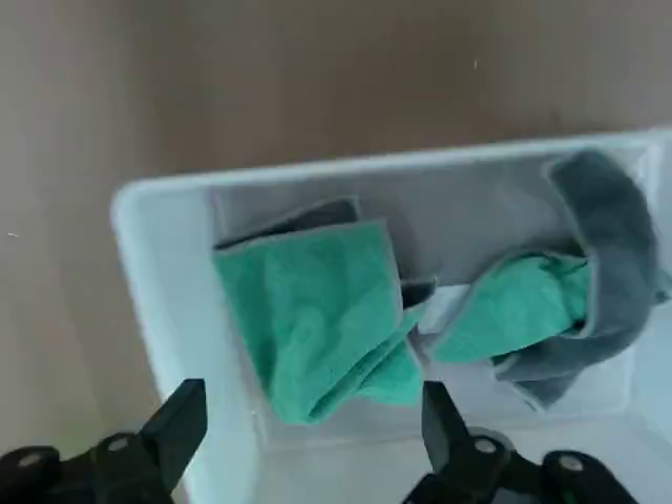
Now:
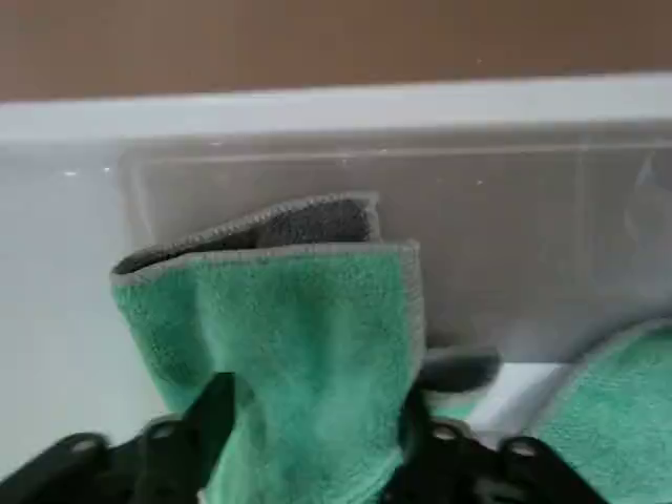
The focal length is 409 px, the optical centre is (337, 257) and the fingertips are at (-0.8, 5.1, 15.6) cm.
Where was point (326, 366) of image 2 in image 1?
[343, 294]
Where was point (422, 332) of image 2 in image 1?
[395, 269]
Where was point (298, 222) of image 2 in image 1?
[316, 214]
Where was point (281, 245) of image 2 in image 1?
[309, 228]
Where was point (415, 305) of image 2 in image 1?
[388, 254]
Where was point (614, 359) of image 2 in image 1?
[492, 276]
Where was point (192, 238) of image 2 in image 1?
[252, 230]
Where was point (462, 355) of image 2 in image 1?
[414, 280]
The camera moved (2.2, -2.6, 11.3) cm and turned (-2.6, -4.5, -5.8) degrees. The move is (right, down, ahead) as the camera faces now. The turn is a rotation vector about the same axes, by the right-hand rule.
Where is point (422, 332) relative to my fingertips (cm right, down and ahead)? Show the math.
In image 1: (395, 269)
Lens distortion: small
Corrected for the turn = (395, 269) rotated by (2.6, 4.5, 5.8) degrees = (428, 258)
Disparity in y = 258 - 332 = -74 px
Pixels from centre = 258 - 257 = 1 px
Depth = (focal length * move down - pixels from centre * move ahead) / disparity = (409 * (-2.6) - 1 * 11.3) / (-74) = (-1063.4 - 11.3) / (-74) = -1074.7 / (-74) = 14.5 cm
Right of the camera = (x - centre x) * depth / focal length = (422 - 337) * 14.5 / 409 = 3.0 cm
Down from the camera = (y - centre y) * depth / focal length = (332 - 257) * 14.5 / 409 = 2.7 cm
Offset = (right, down, depth) - fingertips = (3.0, 2.7, 14.5) - (-0.8, 5.1, 15.6) = (3.8, -2.4, -1.1) cm
Between the fingers? no
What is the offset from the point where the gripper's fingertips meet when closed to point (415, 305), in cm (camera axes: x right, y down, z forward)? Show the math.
In image 1: (388, 254)
Lens distortion: small
Corrected for the turn = (388, 254) rotated by (2.6, 4.5, 5.8) degrees = (422, 242)
Disparity in y = 242 - 305 = -63 px
Pixels from centre = 242 - 257 = -15 px
Depth = (focal length * move down - pixels from centre * move ahead) / disparity = (409 * (-2.6) - (-15) * 11.3) / (-63) = (-1063.4 - (-169.5)) / (-63) = -893.9 / (-63) = 14.2 cm
Right of the camera = (x - centre x) * depth / focal length = (415 - 337) * 14.2 / 409 = 2.7 cm
Down from the camera = (y - centre y) * depth / focal length = (305 - 257) * 14.2 / 409 = 1.7 cm
Offset = (right, down, depth) - fingertips = (2.7, 1.7, 14.2) - (-0.8, 5.1, 15.6) = (3.5, -3.4, -1.4) cm
Between the fingers? no
